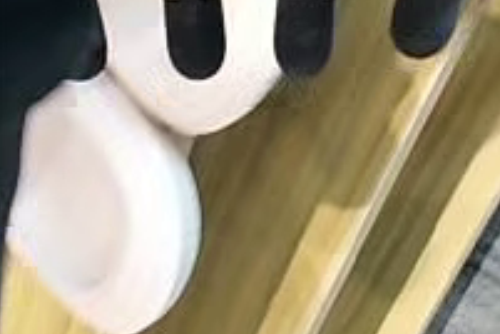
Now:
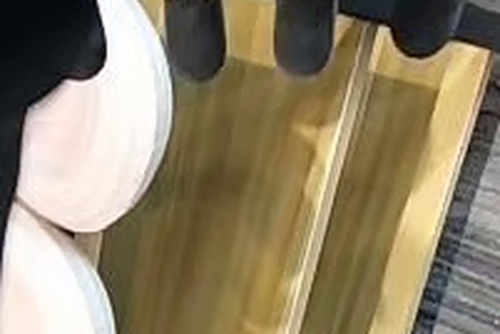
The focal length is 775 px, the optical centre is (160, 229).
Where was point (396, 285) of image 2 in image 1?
[447, 235]
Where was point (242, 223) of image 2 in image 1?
[316, 145]
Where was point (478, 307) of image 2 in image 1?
out of view
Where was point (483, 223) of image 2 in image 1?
out of view
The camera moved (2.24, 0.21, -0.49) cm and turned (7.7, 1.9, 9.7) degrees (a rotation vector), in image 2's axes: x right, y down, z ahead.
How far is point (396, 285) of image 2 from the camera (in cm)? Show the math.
In image 1: (447, 235)
Lens distortion: small
Corrected for the turn = (447, 235) rotated by (-7.7, -1.9, -9.7) degrees = (426, 292)
Parallax in x = 426 - 396 = 30 px
Pixels from centre = 426 - 160 = 266 px
Depth = (focal length * move right - pixels from centre * move ahead) / parallax = (775 * 2.24 - 266 * (-0.49)) / 30 = (1736 - (-130.34)) / 30 = 1866.34 / 30 = 62.2 cm
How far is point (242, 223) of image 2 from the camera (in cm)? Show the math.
In image 1: (316, 145)
Lens distortion: small
Corrected for the turn = (316, 145) rotated by (-7.7, -1.9, -9.7) degrees = (281, 227)
Parallax in x = 281 - 242 = 39 px
Pixels from centre = 281 - 160 = 121 px
Depth = (focal length * move right - pixels from centre * move ahead) / parallax = (775 * 2.24 - 121 * (-0.49)) / 39 = (1736 - (-59.29)) / 39 = 1795.29 / 39 = 46.0 cm
